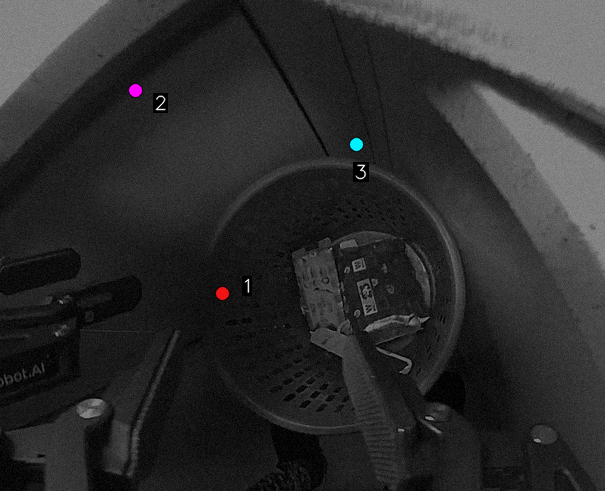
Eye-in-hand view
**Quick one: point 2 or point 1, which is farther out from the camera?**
Point 1

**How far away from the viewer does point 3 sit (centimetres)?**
41.6 centimetres

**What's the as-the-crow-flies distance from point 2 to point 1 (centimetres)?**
23.8 centimetres

